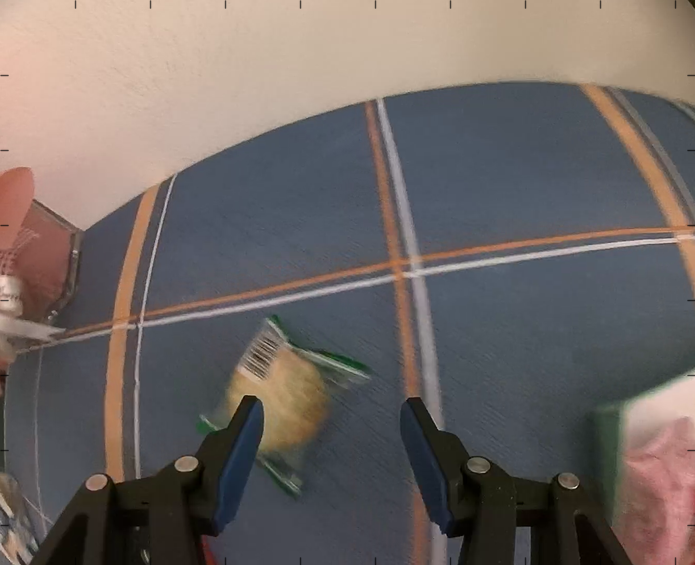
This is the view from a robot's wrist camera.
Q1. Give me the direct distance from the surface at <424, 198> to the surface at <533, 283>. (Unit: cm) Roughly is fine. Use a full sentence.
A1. The surface at <424, 198> and the surface at <533, 283> are 8 cm apart.

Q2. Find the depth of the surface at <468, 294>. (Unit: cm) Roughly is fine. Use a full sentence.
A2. The z-distance from the camera to the surface at <468, 294> is 16 cm.

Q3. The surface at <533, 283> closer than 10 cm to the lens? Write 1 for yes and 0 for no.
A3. 0

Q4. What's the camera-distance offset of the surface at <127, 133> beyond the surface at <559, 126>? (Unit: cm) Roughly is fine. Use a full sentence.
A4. Compared with the surface at <559, 126>, the surface at <127, 133> is farther from the lens by 3 cm.

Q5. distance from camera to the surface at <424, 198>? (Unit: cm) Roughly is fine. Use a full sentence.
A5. The surface at <424, 198> has a depth from the camera of 19 cm.

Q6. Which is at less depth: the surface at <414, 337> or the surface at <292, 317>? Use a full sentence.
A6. Between the surface at <414, 337> and the surface at <292, 317>, the one that comes first in depth is the surface at <414, 337>.

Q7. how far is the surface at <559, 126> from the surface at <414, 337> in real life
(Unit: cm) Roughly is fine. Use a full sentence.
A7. Going straight from the surface at <414, 337> to the surface at <559, 126> covers 20 cm.

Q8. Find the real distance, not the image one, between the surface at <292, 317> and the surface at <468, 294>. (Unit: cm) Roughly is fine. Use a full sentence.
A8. As the crow flies, the surface at <292, 317> to the surface at <468, 294> is 10 cm.

